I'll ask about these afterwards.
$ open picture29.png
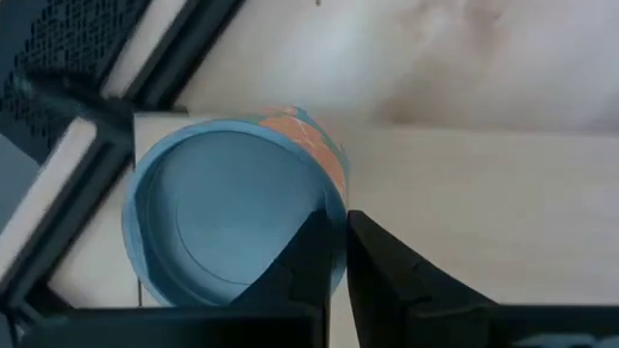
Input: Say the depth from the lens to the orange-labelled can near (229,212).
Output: 0.113 m
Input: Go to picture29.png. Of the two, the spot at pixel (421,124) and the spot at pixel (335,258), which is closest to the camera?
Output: The spot at pixel (335,258)
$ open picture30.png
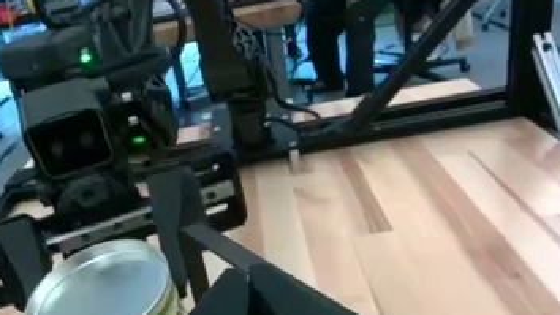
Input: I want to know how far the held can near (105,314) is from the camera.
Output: 0.205 m
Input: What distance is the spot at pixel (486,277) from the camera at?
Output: 0.462 m
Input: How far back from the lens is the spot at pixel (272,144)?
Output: 0.731 m
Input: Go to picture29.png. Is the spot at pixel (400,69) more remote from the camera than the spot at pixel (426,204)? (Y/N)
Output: Y
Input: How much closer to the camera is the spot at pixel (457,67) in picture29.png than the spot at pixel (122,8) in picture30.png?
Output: 0.219 m
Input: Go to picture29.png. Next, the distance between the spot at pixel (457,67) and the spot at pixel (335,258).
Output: 0.154 m
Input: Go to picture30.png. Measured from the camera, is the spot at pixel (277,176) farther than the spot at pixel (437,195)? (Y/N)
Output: Y
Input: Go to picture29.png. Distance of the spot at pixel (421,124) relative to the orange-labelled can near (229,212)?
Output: 0.138 m
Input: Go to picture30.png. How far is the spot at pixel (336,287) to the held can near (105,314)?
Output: 0.297 m
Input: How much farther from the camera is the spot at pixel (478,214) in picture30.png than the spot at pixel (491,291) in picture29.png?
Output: 0.372 m
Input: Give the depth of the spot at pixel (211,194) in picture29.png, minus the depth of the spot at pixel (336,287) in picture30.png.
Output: -0.358 m
